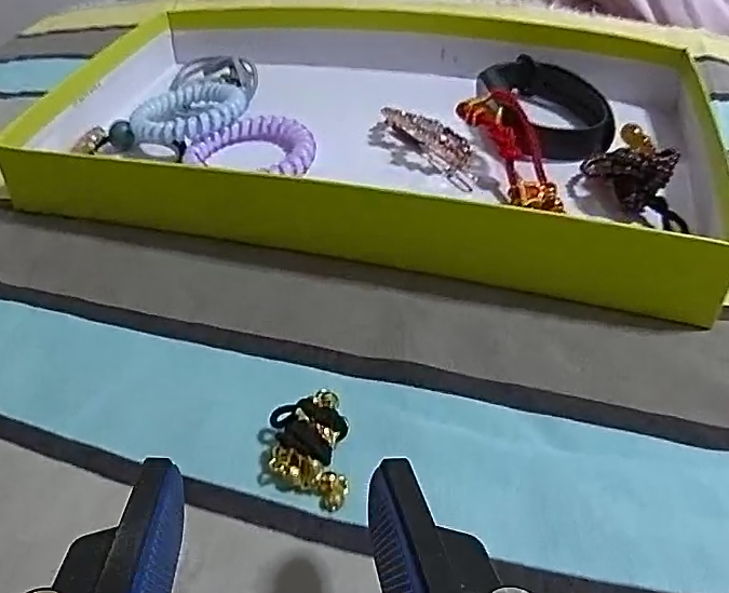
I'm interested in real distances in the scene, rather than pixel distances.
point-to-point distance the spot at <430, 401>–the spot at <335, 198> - 6.9 centimetres
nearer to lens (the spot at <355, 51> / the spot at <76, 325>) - The spot at <76, 325>
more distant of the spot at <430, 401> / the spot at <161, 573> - The spot at <430, 401>
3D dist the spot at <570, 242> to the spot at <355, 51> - 18.7 centimetres
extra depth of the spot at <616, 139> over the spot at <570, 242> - 8.3 centimetres
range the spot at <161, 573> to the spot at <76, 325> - 13.8 centimetres
